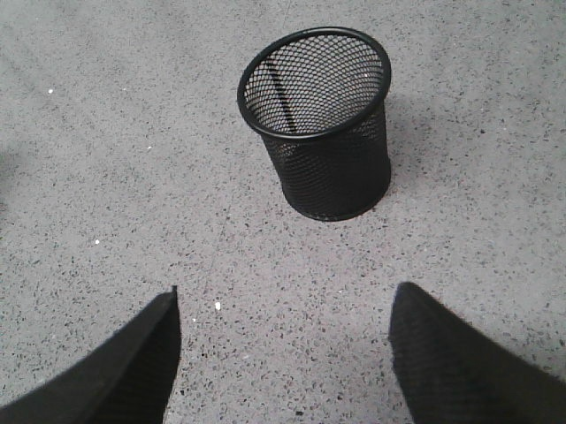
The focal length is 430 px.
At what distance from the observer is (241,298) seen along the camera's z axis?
0.947 ft

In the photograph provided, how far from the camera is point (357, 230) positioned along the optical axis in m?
0.295

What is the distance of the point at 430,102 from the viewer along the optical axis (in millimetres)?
340

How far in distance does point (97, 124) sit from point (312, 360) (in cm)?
31.0

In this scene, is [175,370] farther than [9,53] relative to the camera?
No

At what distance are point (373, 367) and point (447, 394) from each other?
0.576 ft

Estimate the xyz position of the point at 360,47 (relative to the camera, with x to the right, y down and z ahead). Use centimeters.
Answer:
(4.5, -9.5, 26.6)

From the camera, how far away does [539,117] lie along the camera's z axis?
0.308 m

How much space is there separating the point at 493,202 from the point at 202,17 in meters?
0.365

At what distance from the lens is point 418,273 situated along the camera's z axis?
0.269m

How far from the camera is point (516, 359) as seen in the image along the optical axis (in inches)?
3.06

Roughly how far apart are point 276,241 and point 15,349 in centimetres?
20.0

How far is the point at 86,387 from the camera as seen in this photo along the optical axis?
0.072 metres

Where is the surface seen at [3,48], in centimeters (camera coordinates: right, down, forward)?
(-35.7, -19.6, 55.1)

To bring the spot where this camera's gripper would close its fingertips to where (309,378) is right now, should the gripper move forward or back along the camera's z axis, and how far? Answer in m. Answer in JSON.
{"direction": "forward", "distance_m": 0.134}

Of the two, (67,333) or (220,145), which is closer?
(67,333)

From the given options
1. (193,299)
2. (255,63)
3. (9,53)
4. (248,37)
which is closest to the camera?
(255,63)

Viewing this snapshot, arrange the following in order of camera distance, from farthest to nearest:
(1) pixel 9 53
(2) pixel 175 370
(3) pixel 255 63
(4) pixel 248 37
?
(1) pixel 9 53, (4) pixel 248 37, (3) pixel 255 63, (2) pixel 175 370

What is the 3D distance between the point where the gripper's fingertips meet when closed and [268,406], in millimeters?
157

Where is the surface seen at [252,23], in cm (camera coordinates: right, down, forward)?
(-3.5, -18.7, 45.4)

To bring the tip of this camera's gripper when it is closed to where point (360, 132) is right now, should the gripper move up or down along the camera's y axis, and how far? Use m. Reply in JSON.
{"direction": "up", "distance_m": 0.070}

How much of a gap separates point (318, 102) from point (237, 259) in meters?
0.128

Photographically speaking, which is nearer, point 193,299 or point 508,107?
point 193,299

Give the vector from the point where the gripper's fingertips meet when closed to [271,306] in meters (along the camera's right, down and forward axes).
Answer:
(-0.011, 0.036, 0.163)

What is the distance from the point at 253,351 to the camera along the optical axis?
268 mm

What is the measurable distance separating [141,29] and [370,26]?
0.857ft

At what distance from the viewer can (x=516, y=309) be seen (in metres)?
0.245
